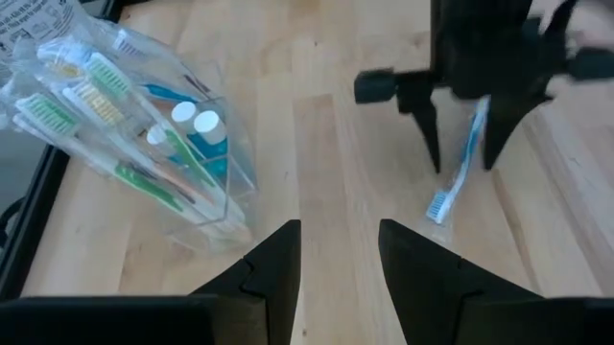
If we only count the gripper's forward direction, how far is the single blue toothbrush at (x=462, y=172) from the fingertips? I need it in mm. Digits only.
182
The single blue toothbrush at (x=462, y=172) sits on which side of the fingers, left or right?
right
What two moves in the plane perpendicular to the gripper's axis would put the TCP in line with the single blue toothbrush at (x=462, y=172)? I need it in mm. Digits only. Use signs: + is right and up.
(136, -43)
